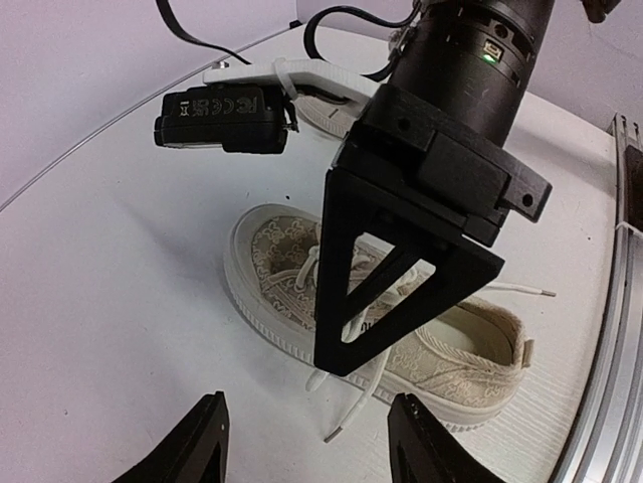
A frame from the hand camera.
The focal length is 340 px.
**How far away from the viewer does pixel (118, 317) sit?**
0.270 m

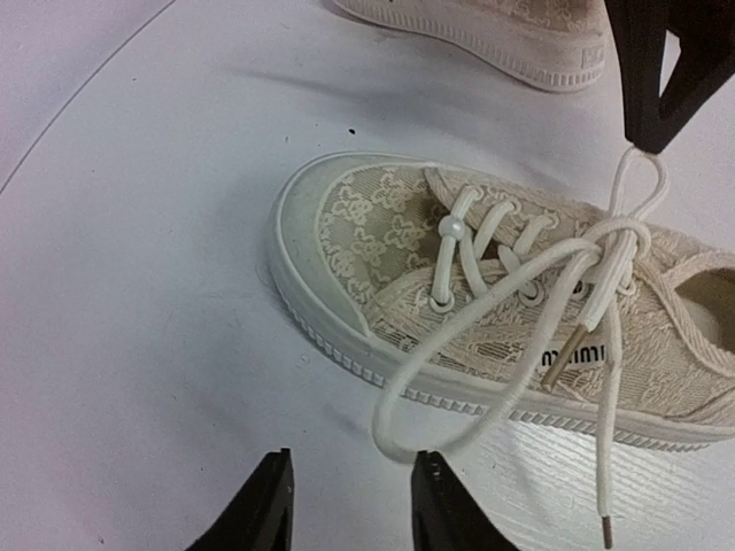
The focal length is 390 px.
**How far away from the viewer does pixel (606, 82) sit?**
0.222 m

